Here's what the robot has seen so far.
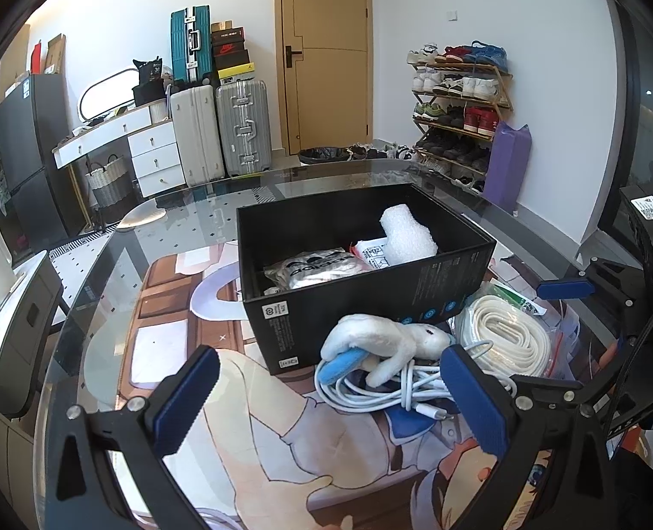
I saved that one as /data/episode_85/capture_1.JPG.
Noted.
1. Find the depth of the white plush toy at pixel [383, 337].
Approx. 5.1 inches.
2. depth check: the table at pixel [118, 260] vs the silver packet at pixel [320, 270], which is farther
The table.
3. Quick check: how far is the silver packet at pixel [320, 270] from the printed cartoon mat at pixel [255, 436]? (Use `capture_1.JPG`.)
Approx. 4.5 inches.
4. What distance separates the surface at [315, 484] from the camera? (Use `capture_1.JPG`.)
Approx. 4.3 inches.
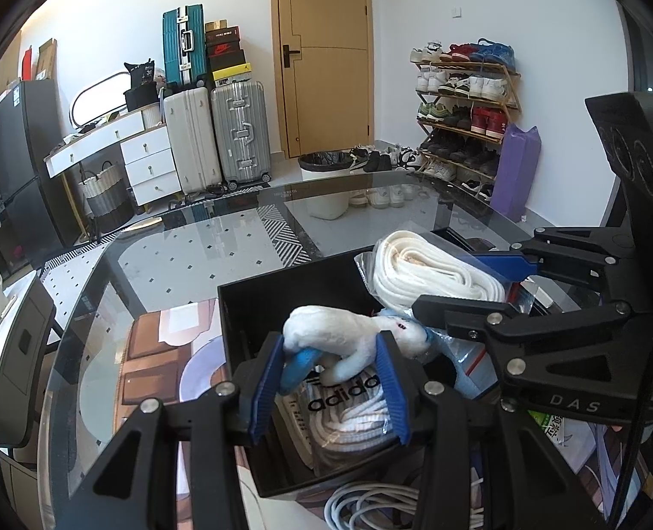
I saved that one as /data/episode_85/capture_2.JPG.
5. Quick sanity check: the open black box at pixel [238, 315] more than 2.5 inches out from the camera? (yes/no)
Yes.
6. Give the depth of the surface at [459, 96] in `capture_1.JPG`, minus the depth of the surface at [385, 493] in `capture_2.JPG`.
41.5 inches.
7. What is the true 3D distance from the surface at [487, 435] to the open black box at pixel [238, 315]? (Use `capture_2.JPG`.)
Approx. 5.8 inches.
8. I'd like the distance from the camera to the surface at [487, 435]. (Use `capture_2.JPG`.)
Approx. 2.3 inches.
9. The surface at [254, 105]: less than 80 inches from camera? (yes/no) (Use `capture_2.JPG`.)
Yes.
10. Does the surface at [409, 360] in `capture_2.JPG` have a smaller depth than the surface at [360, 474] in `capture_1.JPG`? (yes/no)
Yes.
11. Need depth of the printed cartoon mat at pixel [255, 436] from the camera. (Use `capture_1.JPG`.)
Approx. 5.3 inches.
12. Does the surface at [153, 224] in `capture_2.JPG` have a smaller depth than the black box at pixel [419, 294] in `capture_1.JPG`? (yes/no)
No.
